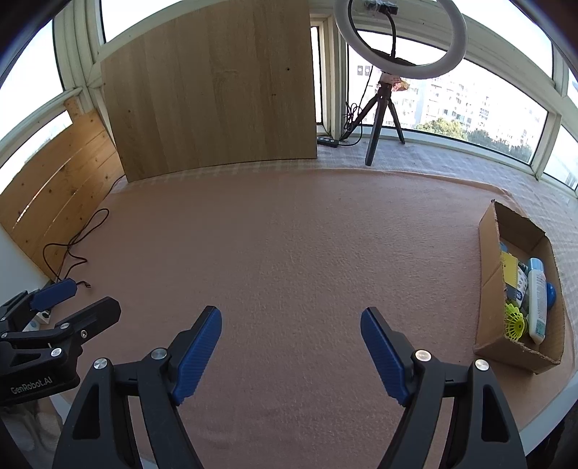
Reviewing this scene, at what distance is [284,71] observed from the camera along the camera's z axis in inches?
13.31

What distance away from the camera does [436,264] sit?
0.275 m

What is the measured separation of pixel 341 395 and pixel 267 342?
10.2 centimetres

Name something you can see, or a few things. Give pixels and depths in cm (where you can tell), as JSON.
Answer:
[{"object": "yellow-green shuttlecock", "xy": [514, 323]}, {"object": "yellow pack", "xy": [509, 269]}, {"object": "tripod", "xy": [383, 94], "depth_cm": 37.1}, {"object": "pink-covered table", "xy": [289, 252], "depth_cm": 31.2}, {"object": "blue ball", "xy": [552, 290]}, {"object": "white tube", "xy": [537, 299]}]

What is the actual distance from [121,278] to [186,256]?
0.460 feet

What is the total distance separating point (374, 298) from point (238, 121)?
0.433m

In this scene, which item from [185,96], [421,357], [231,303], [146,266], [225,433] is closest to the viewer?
[421,357]

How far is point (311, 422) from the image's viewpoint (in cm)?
17.6

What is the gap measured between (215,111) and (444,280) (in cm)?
53.4

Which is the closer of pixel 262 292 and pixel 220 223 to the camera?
pixel 262 292

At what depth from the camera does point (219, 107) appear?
39.4 centimetres

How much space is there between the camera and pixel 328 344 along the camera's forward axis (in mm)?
229

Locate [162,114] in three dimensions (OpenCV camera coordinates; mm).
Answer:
(-305, -327, 396)

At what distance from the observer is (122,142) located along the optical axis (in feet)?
1.434

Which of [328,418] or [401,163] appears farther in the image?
[401,163]

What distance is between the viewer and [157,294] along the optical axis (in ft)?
0.933

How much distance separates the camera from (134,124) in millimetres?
406

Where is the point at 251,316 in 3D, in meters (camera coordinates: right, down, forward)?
(-0.047, 0.080, 0.258)
